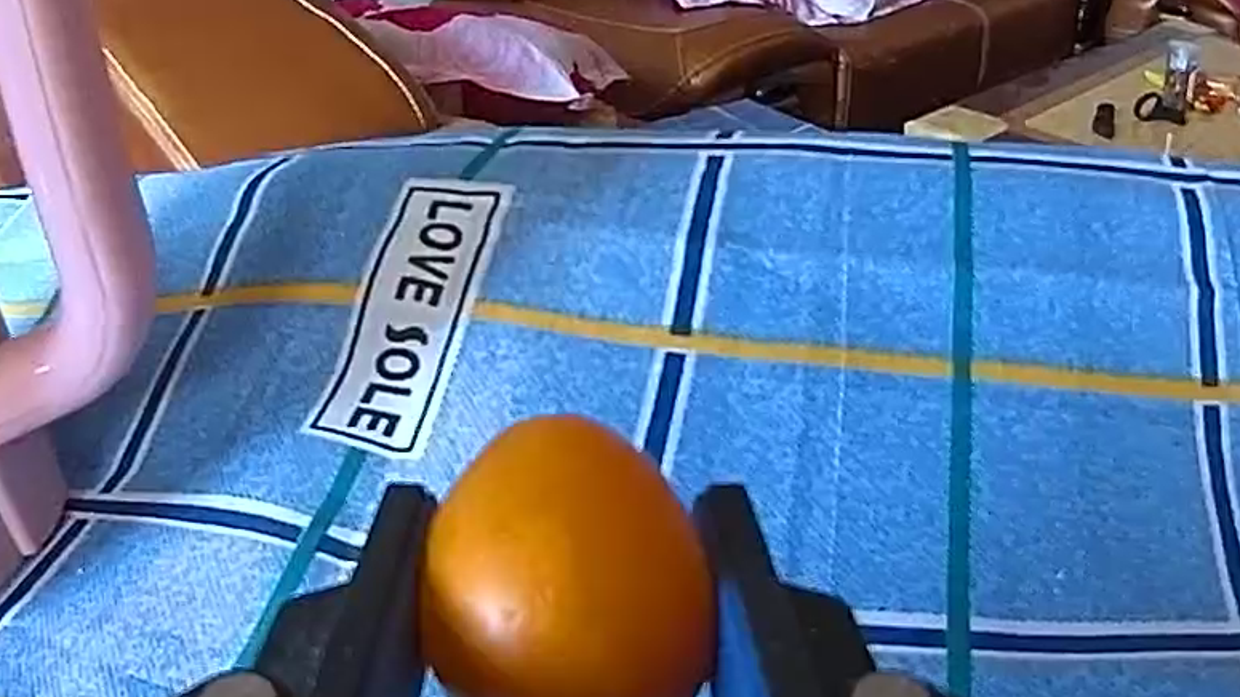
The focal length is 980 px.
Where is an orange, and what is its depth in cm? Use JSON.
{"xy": [568, 584], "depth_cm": 9.5}
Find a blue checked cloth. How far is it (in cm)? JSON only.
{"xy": [1128, 446], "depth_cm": 22.6}
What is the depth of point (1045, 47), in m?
2.617
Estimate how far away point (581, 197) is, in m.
0.298
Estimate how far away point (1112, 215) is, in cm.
26.3
